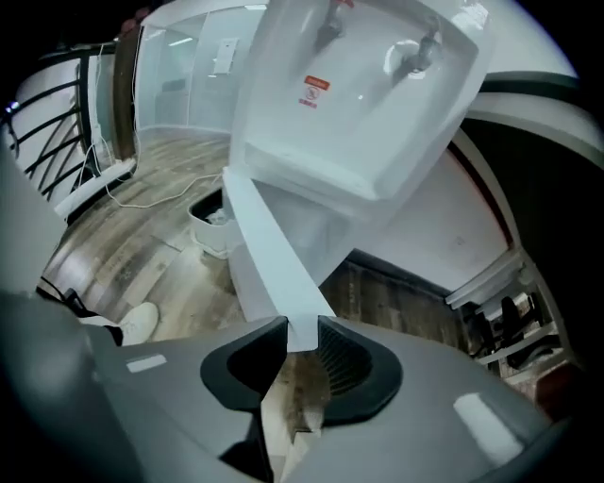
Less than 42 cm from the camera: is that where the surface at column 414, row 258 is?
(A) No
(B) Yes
(A)
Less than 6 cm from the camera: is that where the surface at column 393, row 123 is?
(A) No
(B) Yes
(A)
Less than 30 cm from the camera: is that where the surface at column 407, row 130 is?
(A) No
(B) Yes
(B)
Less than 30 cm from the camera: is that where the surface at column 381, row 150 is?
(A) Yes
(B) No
(A)
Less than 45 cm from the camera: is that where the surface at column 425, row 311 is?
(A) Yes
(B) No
(B)
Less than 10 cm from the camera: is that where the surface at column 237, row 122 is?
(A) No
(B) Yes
(A)
